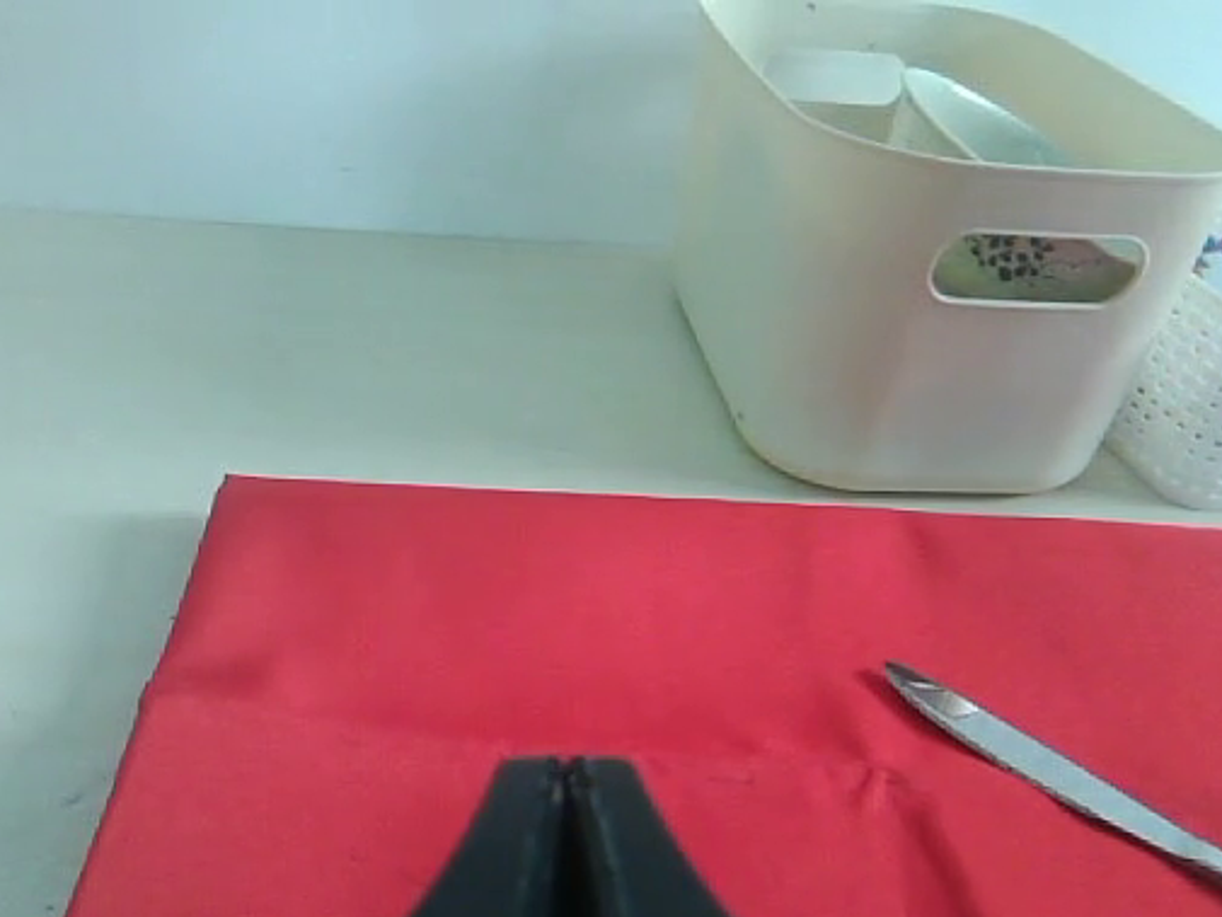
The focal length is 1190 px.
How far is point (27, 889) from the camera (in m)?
0.31
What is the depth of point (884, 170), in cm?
40.4
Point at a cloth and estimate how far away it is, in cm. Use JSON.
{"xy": [516, 632], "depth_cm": 38.1}
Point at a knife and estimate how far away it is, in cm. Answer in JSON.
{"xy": [1111, 802], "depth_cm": 34.9}
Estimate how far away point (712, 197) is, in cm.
53.6
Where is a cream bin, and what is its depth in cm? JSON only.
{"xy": [884, 318], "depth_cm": 44.0}
